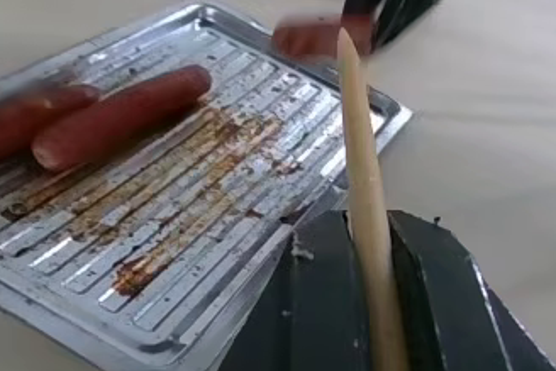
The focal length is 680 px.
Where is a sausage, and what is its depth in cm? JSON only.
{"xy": [90, 134], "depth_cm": 24.1}
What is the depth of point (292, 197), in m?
0.27
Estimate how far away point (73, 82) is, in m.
0.29
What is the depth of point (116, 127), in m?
0.25
